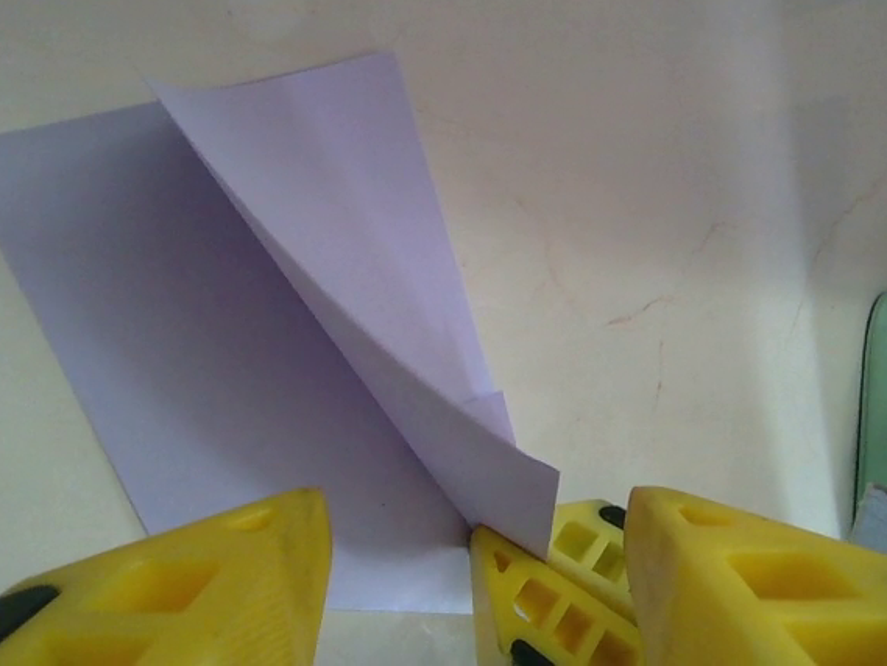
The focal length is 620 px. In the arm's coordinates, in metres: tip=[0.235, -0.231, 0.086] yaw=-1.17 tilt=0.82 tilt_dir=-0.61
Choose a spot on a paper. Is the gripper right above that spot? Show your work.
Paper: pixel (233, 389)
Where the gripper would land: (276, 427)
Gap right in the picture: about -0.010 m
Gap up in the picture: about 0.012 m
Picture right, in the arm's axes = (cos(yaw), sin(yaw)) = (cos(-1.17), sin(-1.17)) = (0.390, -0.921)
Picture up, in the arm's axes = (-sin(yaw), cos(yaw)) = (0.921, 0.390)
Move = gap right * picture right + gap up * picture up = -0.010 * (0.390, -0.921) + 0.012 * (0.921, 0.390) = (0.007, 0.014) m
Target = tip + move = (0.235, -0.231) + (0.007, 0.014) = (0.242, -0.217) m
Length of the move = sqrt(0.007^2 + 0.014^2) = 0.016 m
Lined up (within 0.02 m)? 0.016 < 0.02, so yes
